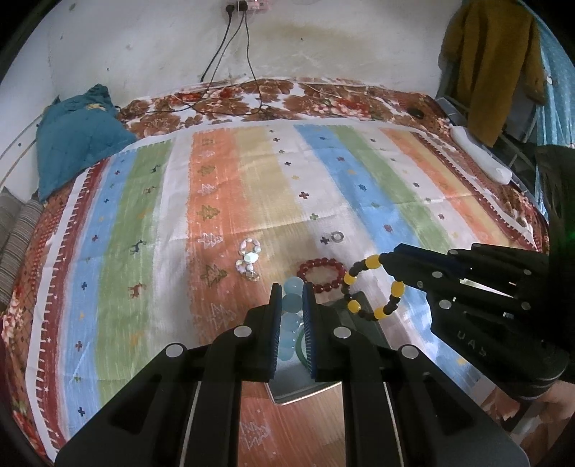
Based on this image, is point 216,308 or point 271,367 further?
point 216,308

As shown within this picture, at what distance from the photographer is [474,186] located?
59.8cm

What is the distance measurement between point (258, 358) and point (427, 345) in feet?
1.054

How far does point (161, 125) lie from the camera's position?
59.8 cm

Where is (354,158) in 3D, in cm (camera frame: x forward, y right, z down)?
(55.8, 17.0, -21.5)

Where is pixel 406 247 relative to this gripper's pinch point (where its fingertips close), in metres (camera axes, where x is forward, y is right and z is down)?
(0.026, 0.090, -0.027)

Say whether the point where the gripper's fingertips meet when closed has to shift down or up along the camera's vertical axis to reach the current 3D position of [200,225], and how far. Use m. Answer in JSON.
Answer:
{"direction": "up", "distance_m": 0.055}

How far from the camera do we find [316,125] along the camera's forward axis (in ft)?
2.194

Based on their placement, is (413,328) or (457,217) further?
(457,217)

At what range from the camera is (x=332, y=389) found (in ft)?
0.754

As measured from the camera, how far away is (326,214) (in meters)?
0.416

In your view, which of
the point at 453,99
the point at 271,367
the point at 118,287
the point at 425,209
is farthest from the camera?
the point at 453,99

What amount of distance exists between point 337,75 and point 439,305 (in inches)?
44.30

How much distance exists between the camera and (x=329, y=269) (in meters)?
0.343

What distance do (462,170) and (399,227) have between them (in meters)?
0.571

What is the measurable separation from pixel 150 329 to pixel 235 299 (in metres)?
0.138

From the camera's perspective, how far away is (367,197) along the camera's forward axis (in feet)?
1.506

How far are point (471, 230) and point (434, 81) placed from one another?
1.113 metres

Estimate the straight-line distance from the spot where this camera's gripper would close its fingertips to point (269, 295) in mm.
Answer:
185

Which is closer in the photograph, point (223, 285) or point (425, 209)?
point (223, 285)

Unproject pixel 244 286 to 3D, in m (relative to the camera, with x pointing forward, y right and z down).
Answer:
(0.311, -0.069, 0.072)

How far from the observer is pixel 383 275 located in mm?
345

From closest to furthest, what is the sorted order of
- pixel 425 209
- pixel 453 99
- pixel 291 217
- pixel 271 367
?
1. pixel 271 367
2. pixel 291 217
3. pixel 425 209
4. pixel 453 99

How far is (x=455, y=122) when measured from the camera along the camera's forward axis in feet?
2.781

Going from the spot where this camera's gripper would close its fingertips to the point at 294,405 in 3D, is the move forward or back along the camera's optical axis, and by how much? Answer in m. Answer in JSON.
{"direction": "forward", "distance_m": 0.083}

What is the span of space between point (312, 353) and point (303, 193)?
1.311 ft

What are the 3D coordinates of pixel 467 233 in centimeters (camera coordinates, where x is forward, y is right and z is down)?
(43.4, 44.8, -1.0)
